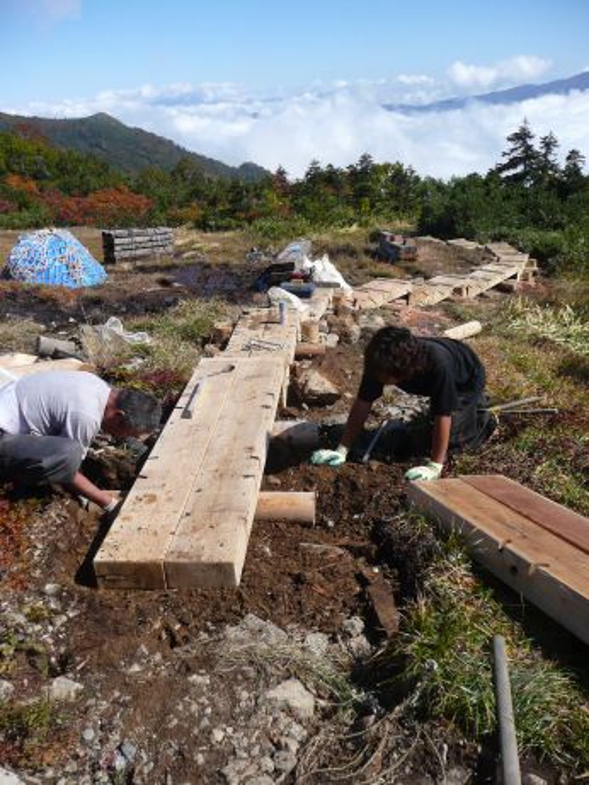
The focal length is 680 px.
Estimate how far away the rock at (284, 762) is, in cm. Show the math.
Endpoints: (285, 751), (285, 773)
Physical span ≈ 7.6 cm
Span in pixels = 773 − 751 = 22 px
Distance from the camera = focal length × physical span / span in pixels = 680 × 7.6 / 22 = 234.9 cm
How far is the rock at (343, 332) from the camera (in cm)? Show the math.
Endpoints: (329, 330), (360, 330)
Physical span ≈ 34.5 cm
Span in pixels = 360 − 329 = 31 px
Distance from the camera = focal length × physical span / span in pixels = 680 × 34.5 / 31 = 756.8 cm
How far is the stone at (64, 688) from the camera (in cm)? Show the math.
Endpoints: (45, 688), (83, 688)
Physical span ≈ 14.1 cm
Span in pixels = 83 − 45 = 38 px
Distance from the camera = focal length × physical span / span in pixels = 680 × 14.1 / 38 = 252.3 cm
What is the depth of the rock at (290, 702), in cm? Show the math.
Endpoints: (268, 690), (313, 716)
Physical span ≈ 19.4 cm
Span in pixels = √((313 − 268)² + (716 − 690)²) = 52 px
Distance from the camera = focal length × physical span / span in pixels = 680 × 19.4 / 52 = 253.7 cm
